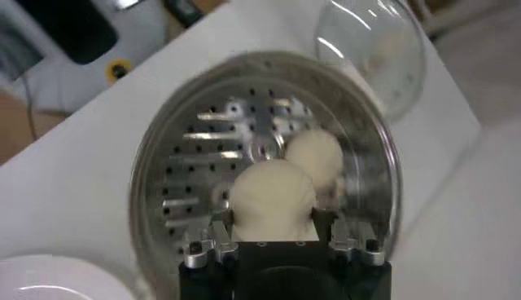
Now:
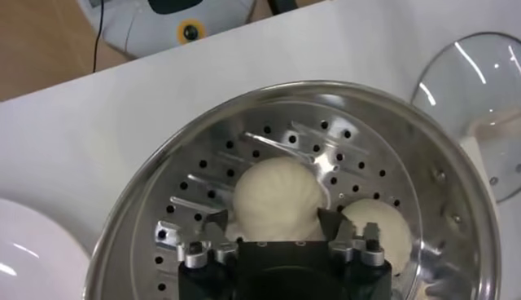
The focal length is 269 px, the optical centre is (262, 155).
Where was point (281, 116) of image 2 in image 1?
[219, 96]
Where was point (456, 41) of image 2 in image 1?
[332, 1]
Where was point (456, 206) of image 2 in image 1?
[356, 110]
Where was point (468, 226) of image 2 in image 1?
[367, 118]
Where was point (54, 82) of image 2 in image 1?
out of view
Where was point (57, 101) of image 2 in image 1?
[34, 159]
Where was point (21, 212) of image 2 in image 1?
[40, 260]
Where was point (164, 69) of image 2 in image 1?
[115, 102]
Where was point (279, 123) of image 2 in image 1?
[220, 100]
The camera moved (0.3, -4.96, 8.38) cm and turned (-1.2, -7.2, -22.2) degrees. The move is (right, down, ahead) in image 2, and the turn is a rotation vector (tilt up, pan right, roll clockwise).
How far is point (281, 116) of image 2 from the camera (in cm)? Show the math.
In image 1: (219, 96)
Lens distortion: small
Corrected for the turn = (219, 96) rotated by (1.2, 7.2, 22.2) degrees = (279, 85)
Parallax in y = 85 - 116 = -31 px
Pixels from centre = 85 - 155 = -70 px
Depth = (focal length * move down - pixels from centre * move ahead) / parallax = (269 * (-4.96) - (-70) * 8.38) / (-31) = (-1334.24 - (-586.6)) / (-31) = -747.64 / (-31) = 24.1 cm
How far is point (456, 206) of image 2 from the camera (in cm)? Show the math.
In image 1: (356, 110)
Lens distortion: small
Corrected for the turn = (356, 110) rotated by (1.2, 7.2, 22.2) degrees = (407, 150)
Parallax in y = 150 - 206 = -56 px
Pixels from centre = 150 - 155 = -5 px
Depth = (focal length * move down - pixels from centre * move ahead) / parallax = (269 * (-4.96) - (-5) * 8.38) / (-56) = (-1334.24 - (-41.9)) / (-56) = -1292.34 / (-56) = 23.1 cm
